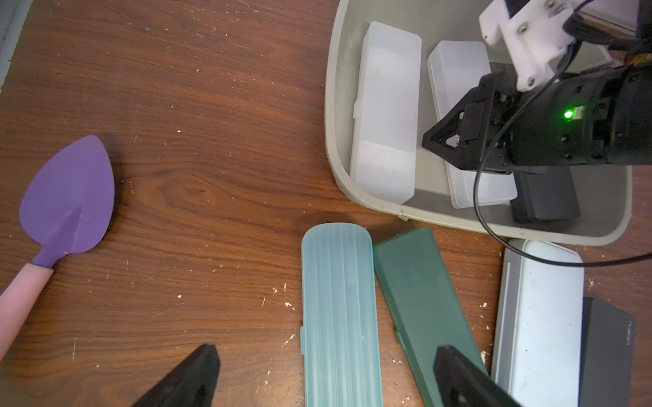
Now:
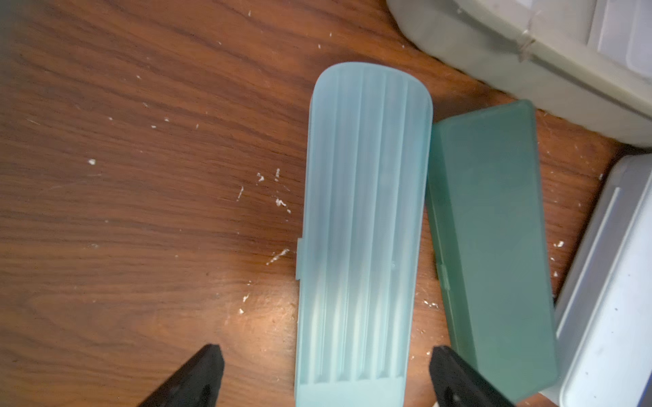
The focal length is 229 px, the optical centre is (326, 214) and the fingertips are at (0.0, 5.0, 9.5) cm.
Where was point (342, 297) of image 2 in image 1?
[331, 363]
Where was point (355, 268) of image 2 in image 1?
[338, 342]
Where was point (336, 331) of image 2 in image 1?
[330, 389]
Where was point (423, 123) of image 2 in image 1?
[367, 247]
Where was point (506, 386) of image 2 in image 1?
out of view
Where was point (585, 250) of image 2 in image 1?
[501, 308]
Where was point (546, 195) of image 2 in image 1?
[464, 273]
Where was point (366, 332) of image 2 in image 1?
[350, 388]
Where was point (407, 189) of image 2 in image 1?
[364, 285]
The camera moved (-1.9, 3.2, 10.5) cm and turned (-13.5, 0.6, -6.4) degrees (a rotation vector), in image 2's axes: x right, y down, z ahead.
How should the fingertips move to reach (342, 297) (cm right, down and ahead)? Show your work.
Match in image 1: (331, 363)
Lens distortion: small, but non-square pixels can throw off triangulation
Depth ≈ 14.3 cm
Right of the camera ≈ 1.0 cm
Down from the camera ≈ 4.8 cm
Offset = (right, down, depth) - fingertips = (1.0, 4.8, 14.3) - (0.0, 5.0, 9.5) = (1.0, -0.2, 4.8) cm
Is that point where the fingertips would close? no
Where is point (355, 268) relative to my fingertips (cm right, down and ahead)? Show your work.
Match in image 1: (338, 342)
Lens distortion: small, but non-square pixels can throw off triangulation
Depth ≈ 14.3 cm
Right of the camera ≈ 1.9 cm
Down from the camera ≈ 3.2 cm
Offset = (right, down, depth) - fingertips = (1.9, 3.2, 14.3) - (0.0, 5.0, 9.5) = (1.9, -1.8, 4.8) cm
Is that point where the fingertips would close? no
